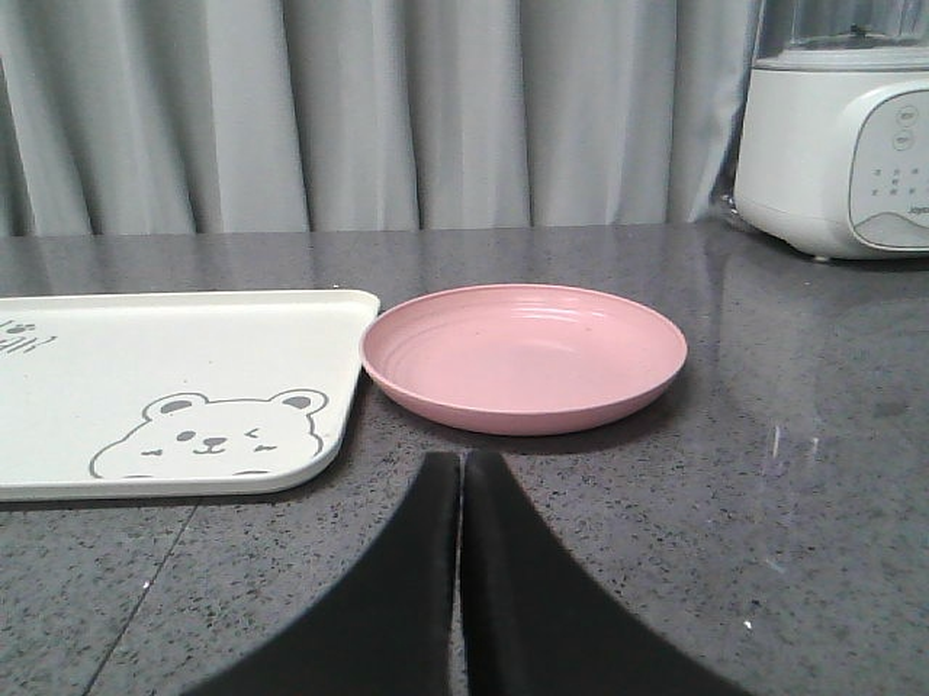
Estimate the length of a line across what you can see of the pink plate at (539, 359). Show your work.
Real size ≈ 18.4 cm
Edge pixels: (362, 359), (684, 359)
Size in pixels = 684 - 362 = 322 px
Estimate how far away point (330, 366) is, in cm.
45.8
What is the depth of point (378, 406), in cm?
41.4
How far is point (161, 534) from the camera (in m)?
0.315
